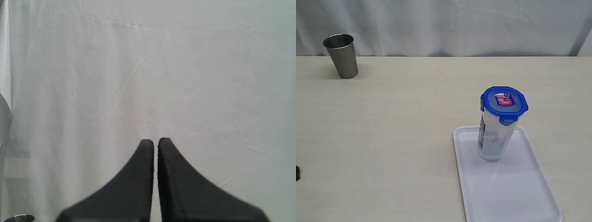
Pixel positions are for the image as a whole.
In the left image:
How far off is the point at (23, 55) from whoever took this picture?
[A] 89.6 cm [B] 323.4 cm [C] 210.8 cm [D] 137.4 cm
[A] 89.6 cm
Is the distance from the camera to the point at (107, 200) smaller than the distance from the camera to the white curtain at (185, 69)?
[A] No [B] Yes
[B] Yes
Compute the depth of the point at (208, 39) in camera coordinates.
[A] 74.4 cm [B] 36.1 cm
[A] 74.4 cm
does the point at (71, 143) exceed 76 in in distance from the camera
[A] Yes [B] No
[B] No
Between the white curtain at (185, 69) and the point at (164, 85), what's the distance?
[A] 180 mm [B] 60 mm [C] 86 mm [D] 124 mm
[C] 86 mm
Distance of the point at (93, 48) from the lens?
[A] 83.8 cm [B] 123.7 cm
[A] 83.8 cm
